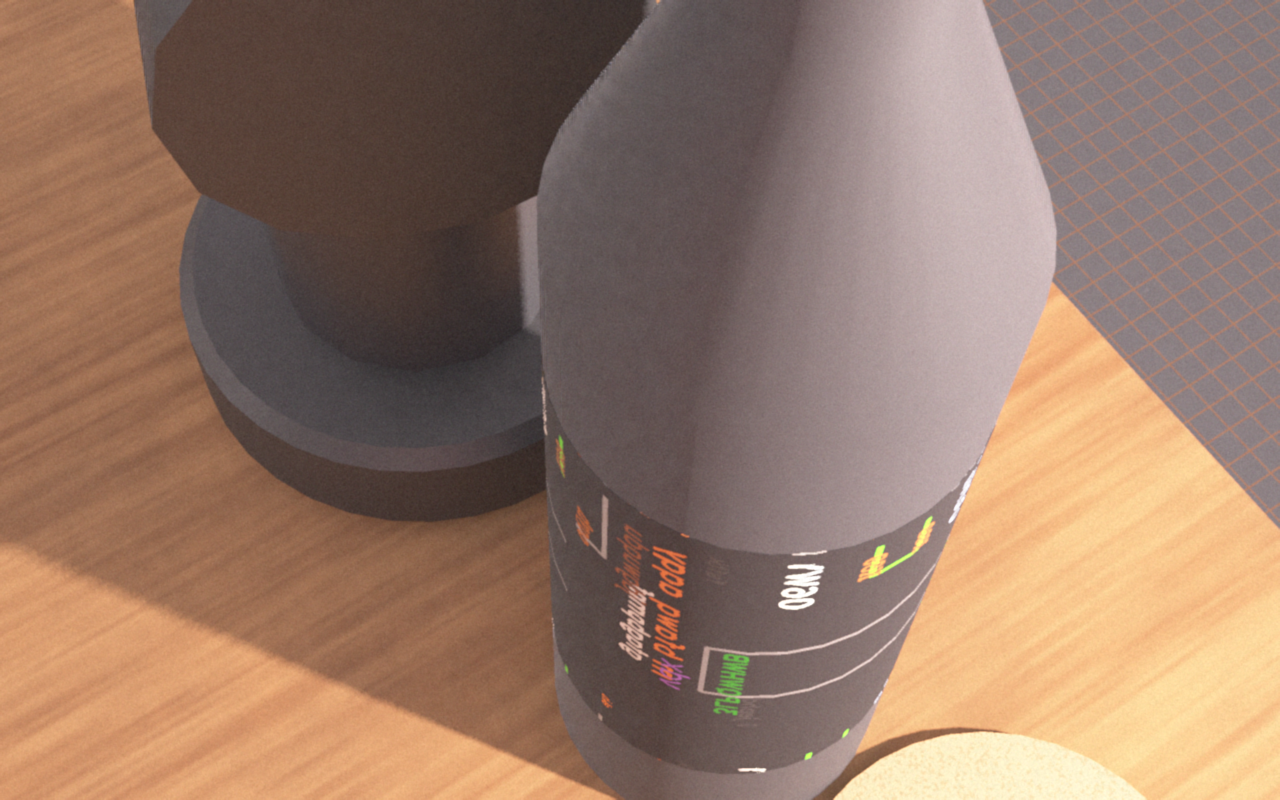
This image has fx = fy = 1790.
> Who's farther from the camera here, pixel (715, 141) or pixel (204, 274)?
pixel (204, 274)
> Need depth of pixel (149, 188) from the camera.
around 0.487 m
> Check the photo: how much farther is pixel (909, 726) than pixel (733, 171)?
around 0.198 m
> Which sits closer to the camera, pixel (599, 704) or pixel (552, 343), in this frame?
pixel (552, 343)
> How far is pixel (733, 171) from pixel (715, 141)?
around 0.004 m
